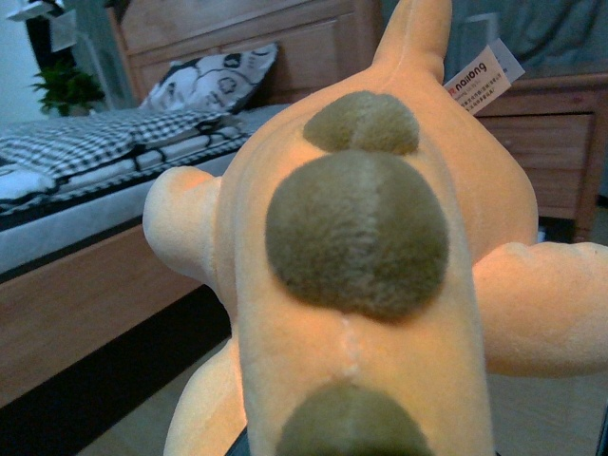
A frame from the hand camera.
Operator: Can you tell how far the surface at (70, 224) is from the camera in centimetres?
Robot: 63.9 cm.
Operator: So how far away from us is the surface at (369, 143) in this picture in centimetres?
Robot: 6.2 cm.
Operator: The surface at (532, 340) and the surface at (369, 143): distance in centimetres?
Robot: 7.9 cm.
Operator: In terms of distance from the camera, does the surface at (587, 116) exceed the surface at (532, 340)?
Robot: Yes.
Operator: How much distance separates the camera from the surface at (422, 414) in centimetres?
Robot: 5.3 cm.
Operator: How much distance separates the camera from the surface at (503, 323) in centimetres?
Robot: 10.3 cm.
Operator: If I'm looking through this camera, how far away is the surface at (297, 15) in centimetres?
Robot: 105.2 cm.
